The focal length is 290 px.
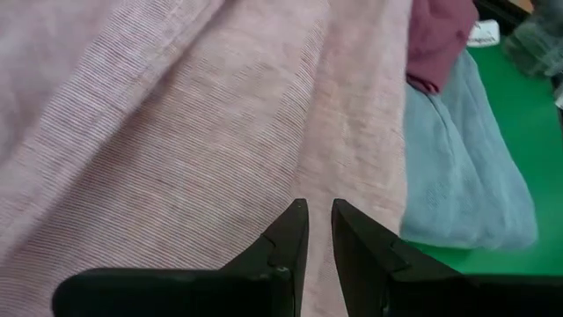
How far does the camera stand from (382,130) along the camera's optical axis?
0.141 m

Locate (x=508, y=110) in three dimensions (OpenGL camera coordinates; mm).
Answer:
(251, 57, -315)

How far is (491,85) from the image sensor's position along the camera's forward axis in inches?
12.95

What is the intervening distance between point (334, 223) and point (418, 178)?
0.310ft

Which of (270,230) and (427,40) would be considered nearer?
(270,230)

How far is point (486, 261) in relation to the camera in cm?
20.2

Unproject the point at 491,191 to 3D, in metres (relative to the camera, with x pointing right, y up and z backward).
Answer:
(0.138, -0.020, -0.188)

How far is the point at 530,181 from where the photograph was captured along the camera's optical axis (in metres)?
0.264

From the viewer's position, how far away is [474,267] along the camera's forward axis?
197 mm

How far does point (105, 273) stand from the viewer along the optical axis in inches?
1.39

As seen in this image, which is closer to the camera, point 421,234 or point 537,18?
point 421,234

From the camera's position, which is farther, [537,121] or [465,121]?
[537,121]

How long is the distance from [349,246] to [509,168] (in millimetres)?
190

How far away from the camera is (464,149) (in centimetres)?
18.3

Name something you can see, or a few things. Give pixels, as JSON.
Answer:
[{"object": "pale pink garment", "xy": [176, 114]}]

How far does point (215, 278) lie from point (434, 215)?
0.529 ft

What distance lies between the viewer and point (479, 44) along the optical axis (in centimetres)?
27.5

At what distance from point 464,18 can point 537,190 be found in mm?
172
